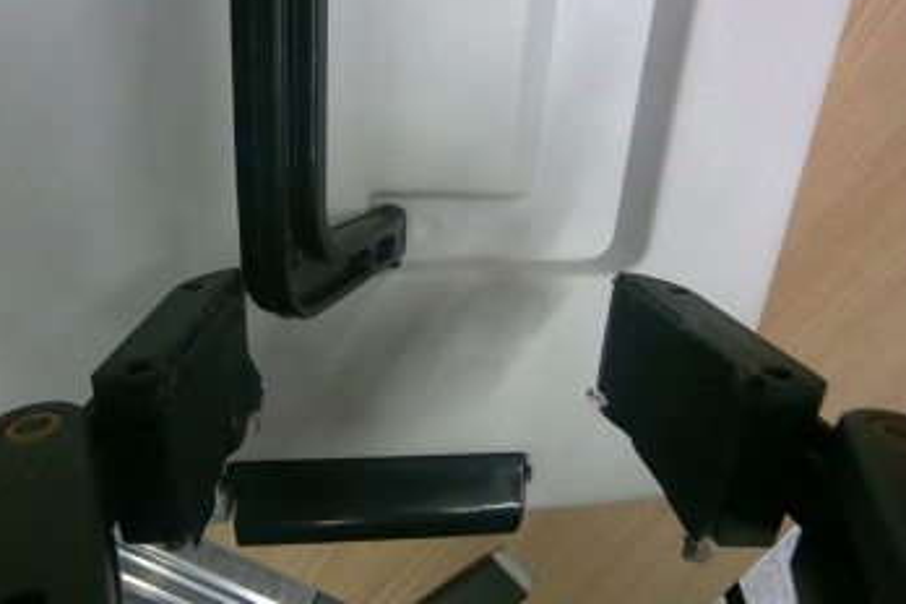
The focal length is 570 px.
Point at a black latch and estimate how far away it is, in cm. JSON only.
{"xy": [376, 498], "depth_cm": 13.4}
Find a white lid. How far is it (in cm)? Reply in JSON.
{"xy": [58, 162], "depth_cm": 10.9}
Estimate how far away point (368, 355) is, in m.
0.13
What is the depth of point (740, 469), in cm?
7.0
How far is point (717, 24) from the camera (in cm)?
11.4
